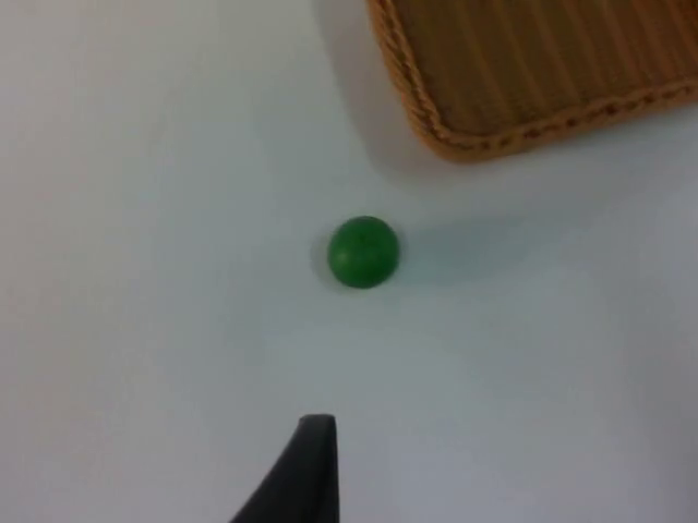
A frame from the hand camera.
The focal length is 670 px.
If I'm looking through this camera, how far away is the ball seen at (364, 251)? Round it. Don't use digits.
Thirty-eight centimetres.
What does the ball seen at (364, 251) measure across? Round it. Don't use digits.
Four centimetres.
